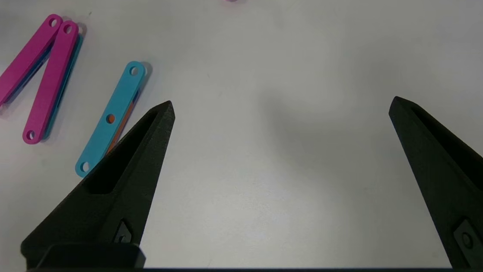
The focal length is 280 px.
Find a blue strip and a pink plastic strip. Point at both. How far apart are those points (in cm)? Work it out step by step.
Blue strip: pixel (125, 95), depth ≈ 26.4 cm
Pink plastic strip: pixel (67, 35), depth ≈ 28.2 cm
Gap in the image plane ≈ 9.2 cm
Depth gap = 28.2 − 26.4 = 1.8 cm
Distance = √(gap in the image plane² + depth gap²) = √(9.2² + 1.8²) = 9.4 cm
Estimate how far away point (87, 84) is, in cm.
28.5
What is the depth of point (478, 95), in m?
0.229
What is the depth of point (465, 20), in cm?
23.8
